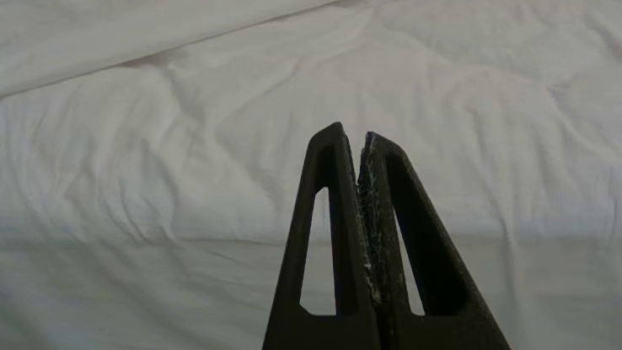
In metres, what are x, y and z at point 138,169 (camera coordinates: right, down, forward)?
(-0.121, -0.004, 0.385)

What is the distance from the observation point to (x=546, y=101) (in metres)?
0.418

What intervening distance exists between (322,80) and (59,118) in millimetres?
200

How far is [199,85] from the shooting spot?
432mm

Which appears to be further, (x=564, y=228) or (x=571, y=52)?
(x=571, y=52)

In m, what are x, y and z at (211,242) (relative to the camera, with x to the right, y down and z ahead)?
(-0.070, 0.047, 0.379)

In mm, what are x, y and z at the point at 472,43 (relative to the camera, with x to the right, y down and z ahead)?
(141, -116, 479)

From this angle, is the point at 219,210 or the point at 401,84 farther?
the point at 401,84

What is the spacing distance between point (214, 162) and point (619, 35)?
0.377m

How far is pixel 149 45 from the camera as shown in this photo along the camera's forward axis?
46.2 cm

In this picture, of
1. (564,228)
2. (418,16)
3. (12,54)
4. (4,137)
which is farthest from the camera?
(418,16)

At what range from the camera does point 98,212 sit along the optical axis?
0.378 metres

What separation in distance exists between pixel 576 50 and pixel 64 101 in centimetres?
42.4

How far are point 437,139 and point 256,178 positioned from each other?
131 millimetres

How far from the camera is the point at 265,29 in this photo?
1.632 feet

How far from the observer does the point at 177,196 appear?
377 mm

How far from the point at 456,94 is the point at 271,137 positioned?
5.76 inches

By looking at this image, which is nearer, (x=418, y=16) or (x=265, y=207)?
(x=265, y=207)

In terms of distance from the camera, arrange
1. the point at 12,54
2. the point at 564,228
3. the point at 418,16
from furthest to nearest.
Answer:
the point at 418,16 → the point at 12,54 → the point at 564,228

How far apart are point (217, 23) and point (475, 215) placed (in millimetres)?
282

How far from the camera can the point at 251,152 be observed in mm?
389

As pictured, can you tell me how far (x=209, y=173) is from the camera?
15.07 inches

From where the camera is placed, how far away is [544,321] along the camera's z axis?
15.84 inches
